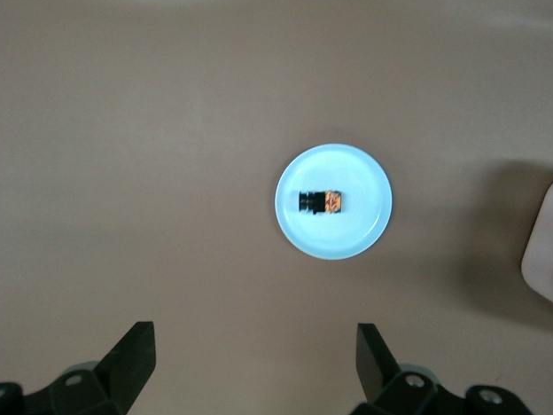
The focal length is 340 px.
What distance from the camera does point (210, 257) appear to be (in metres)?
0.60

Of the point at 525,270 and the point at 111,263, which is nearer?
the point at 525,270

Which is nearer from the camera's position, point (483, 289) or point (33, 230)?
point (483, 289)

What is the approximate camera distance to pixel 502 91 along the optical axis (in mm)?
526

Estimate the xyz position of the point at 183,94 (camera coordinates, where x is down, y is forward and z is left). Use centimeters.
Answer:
(-19.0, 57.9, 15.7)

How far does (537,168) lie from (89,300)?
80.0 cm

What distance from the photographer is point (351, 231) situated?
56.7cm

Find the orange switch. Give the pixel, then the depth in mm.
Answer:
[319,200], 548 mm

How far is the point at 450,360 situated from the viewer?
1.898 feet

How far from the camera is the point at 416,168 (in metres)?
0.55

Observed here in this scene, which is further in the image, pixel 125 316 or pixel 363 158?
pixel 125 316

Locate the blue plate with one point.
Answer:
(346, 239)

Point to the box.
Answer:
[546, 262]

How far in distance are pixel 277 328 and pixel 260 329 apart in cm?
3.0

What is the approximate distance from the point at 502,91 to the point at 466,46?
0.09 meters

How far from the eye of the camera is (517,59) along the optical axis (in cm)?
51.9

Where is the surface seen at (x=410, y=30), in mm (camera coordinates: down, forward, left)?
(-274, 531, -208)

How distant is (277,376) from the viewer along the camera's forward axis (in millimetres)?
615

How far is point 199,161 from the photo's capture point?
23.15 inches

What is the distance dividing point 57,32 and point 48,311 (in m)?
0.51
